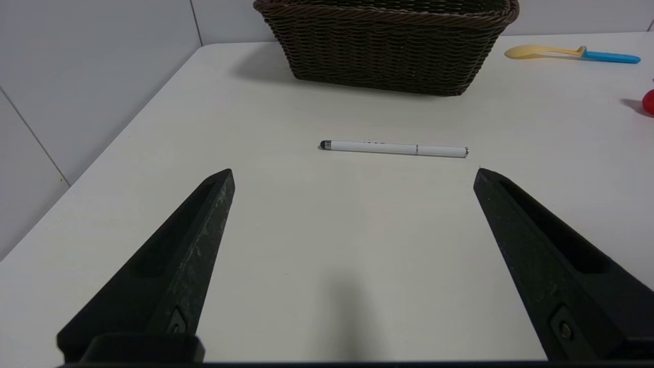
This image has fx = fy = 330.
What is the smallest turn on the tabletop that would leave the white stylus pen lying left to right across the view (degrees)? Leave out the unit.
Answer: 8
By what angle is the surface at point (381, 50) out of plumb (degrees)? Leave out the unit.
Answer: 13
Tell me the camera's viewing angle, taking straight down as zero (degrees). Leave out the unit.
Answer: 46
